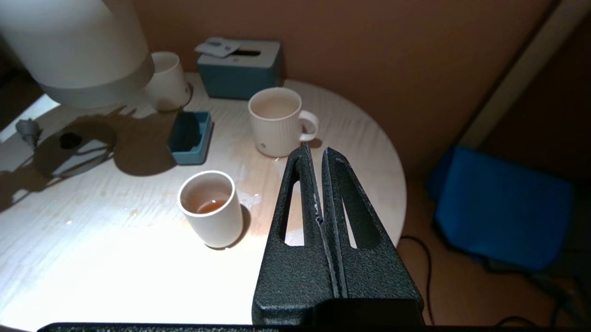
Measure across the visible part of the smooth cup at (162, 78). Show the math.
Actual size ≈ 13.0 cm
Opposite edges: (153, 52), (173, 109)
Apparent size = √((173 - 153)² + (109 - 52)²) = 60 px
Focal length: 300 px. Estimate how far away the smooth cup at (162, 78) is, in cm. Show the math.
Distance = focal length · actual size / apparent size = 300 · 13.0 / 60 = 65.0 cm
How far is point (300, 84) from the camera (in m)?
0.715
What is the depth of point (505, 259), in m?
0.668
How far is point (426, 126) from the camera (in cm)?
79.6
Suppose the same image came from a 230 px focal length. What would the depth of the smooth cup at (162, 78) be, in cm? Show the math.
Distance = focal length · actual size / apparent size = 230 · 13.0 / 60 = 49.8 cm
